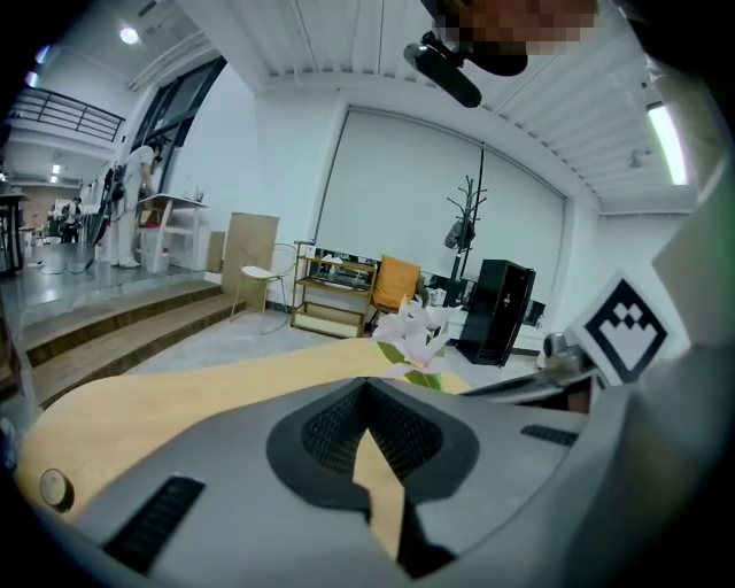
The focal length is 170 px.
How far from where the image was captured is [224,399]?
0.242 m

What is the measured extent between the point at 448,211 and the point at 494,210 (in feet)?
2.196

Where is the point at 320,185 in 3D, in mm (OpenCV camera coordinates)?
(-464, -1129, 1611)

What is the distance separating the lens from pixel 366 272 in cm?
193.7

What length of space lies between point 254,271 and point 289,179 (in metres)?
1.018

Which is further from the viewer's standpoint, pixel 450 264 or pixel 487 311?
pixel 450 264

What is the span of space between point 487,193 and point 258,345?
113.27 inches

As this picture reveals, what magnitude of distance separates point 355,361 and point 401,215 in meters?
1.726

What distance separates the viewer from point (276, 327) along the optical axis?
4.742 ft

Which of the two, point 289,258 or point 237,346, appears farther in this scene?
point 289,258

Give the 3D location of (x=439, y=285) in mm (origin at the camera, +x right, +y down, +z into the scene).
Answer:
(863, -95, 1941)

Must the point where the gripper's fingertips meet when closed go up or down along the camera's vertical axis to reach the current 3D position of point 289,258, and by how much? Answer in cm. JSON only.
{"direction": "up", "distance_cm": 41.1}

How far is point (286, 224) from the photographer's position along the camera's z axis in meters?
1.621

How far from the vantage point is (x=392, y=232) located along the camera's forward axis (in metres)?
1.822

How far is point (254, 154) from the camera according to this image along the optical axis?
4.728 ft

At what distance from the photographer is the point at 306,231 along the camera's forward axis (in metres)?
1.639

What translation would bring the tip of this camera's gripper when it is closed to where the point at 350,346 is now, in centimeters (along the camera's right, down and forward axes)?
(-5.8, 12.5, 45.9)

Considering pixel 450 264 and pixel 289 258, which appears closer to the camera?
pixel 289 258

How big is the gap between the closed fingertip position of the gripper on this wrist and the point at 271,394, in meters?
0.311

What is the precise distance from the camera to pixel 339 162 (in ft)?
5.498

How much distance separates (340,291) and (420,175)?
158.1 cm

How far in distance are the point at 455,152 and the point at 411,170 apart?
66.1 cm

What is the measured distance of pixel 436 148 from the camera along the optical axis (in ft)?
5.321

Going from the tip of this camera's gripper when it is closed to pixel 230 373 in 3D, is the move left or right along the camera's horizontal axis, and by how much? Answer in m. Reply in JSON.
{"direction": "left", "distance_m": 0.305}

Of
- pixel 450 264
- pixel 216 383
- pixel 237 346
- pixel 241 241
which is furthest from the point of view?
pixel 450 264

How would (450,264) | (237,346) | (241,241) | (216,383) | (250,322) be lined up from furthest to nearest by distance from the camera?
(450,264) > (241,241) > (250,322) > (237,346) > (216,383)

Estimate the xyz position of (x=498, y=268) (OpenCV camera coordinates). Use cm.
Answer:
(127.4, -24.3, 141.4)
